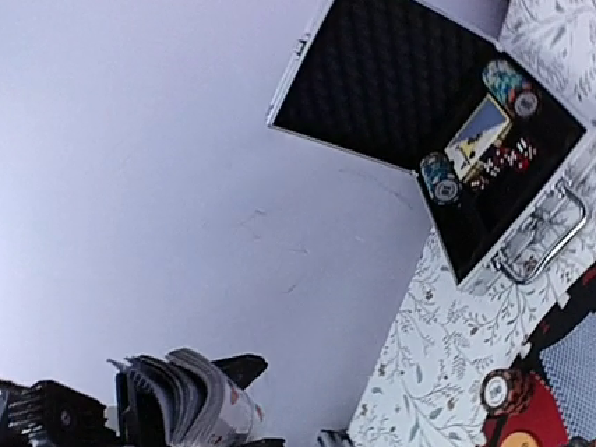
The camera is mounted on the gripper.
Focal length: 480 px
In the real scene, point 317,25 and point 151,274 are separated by three hundred sixty-four millimetres, point to point.
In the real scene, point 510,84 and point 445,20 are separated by one hundred five millimetres, point to point.
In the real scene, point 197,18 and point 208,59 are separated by fifty-four millimetres, point to point.
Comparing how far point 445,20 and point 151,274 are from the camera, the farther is point 151,274.
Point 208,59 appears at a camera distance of five hundred fifty-four millimetres.
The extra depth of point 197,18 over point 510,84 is ninety-seven millimetres.
